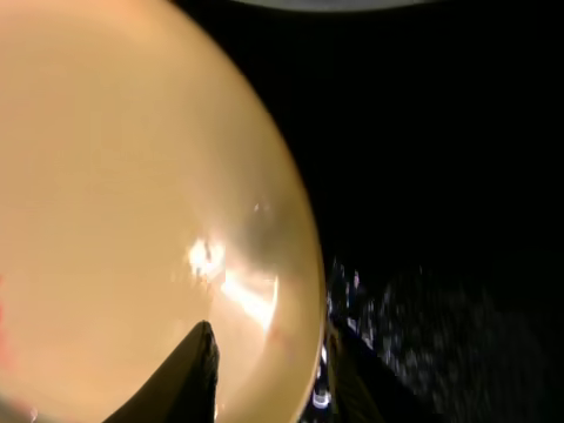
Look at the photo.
Q1. Checking: how far is the yellow plate at column 64, row 201 from my camera right now? I need it in m.
A1. The depth is 0.12 m.

Q2. The point at column 39, row 84 is less than 0.083 m from camera, true? Reply YES or NO.
A2. NO

Q3. What's the distance from my viewpoint to the point at column 107, row 243? I need it in m.
A3. 0.12 m or so.

